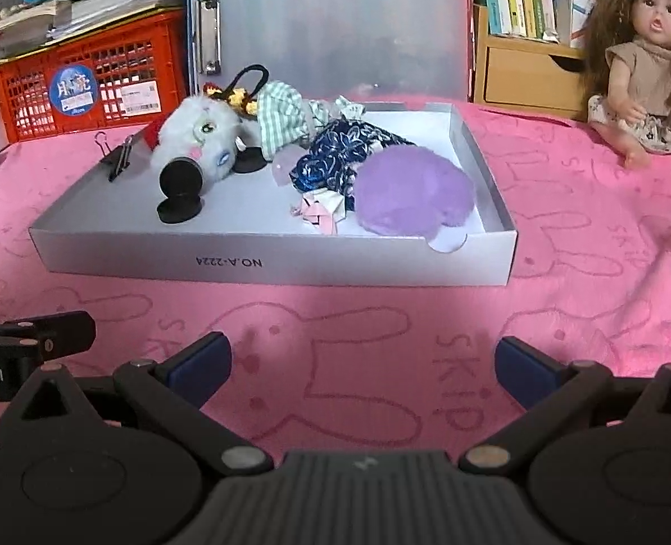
Seen from the camera, the green checked cloth located at (x=282, y=117) lies at a depth of 31.8 cm.
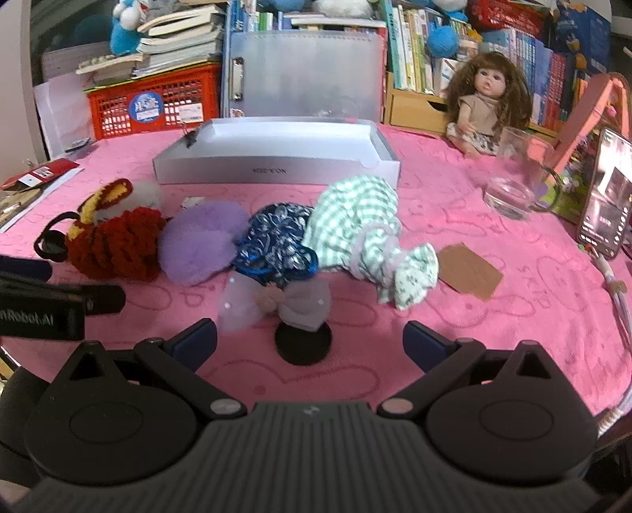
Seen from the camera, the grey bow clip located at (x=292, y=308) lies at a depth of 17.1 cm.
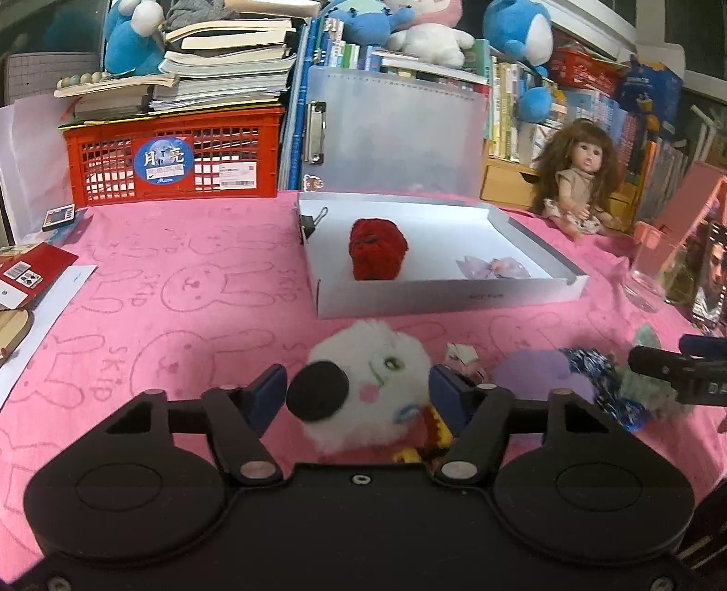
Seen from the camera, pixel (x=142, y=193) lies at a depth of 45.4 cm.
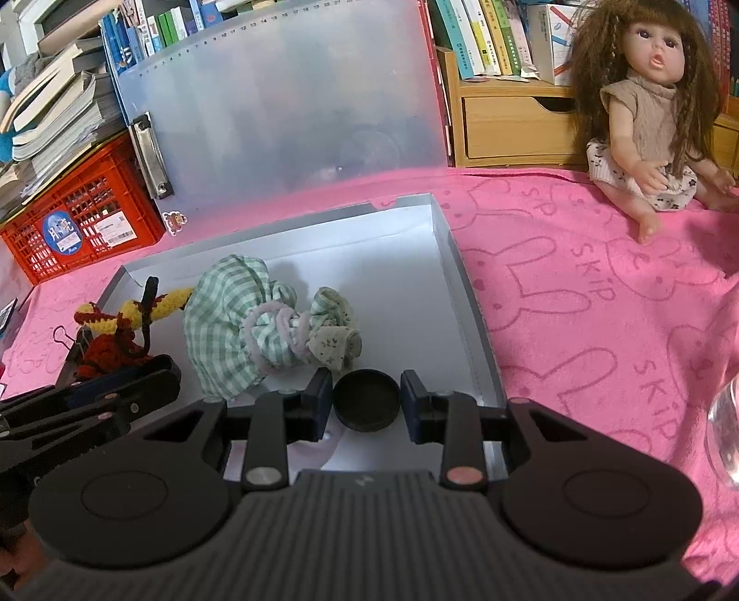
Seen from the camera, the pink-covered worktop located at (x=578, y=286) lies at a depth of 20.0 cm.
